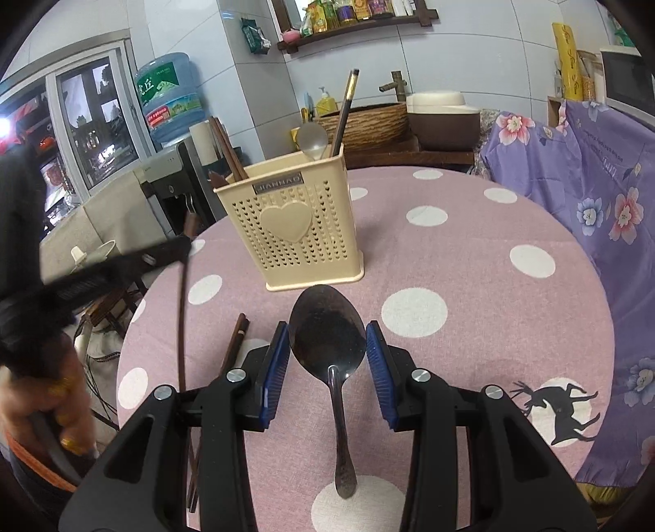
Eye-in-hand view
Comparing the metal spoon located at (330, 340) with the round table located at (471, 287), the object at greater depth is the round table.
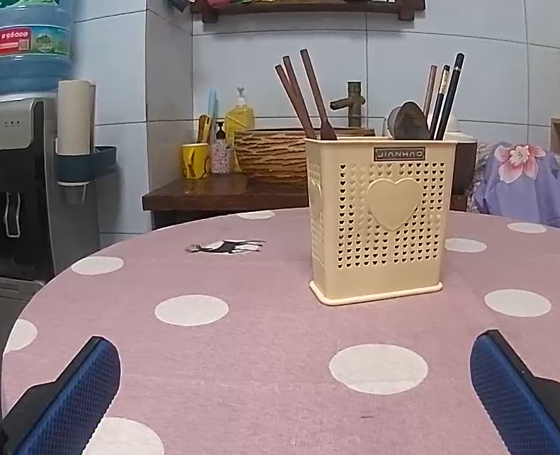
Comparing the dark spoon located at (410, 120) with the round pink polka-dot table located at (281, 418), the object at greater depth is the dark spoon.
